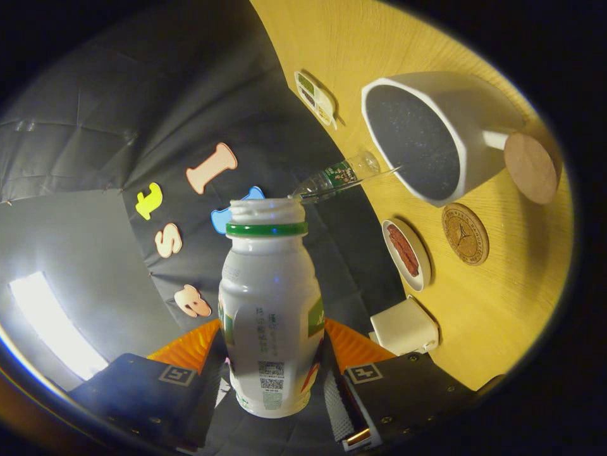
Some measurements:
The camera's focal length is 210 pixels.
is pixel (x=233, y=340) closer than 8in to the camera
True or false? true
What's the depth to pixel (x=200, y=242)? 35.4in
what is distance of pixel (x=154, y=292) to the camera 40.7in
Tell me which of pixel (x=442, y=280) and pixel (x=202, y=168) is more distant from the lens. pixel (x=202, y=168)
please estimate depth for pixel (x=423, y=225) 12.5in
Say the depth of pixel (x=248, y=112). 28.6in
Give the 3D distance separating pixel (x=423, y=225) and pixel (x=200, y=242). 36.0in
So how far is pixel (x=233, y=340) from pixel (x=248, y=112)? 36.1in
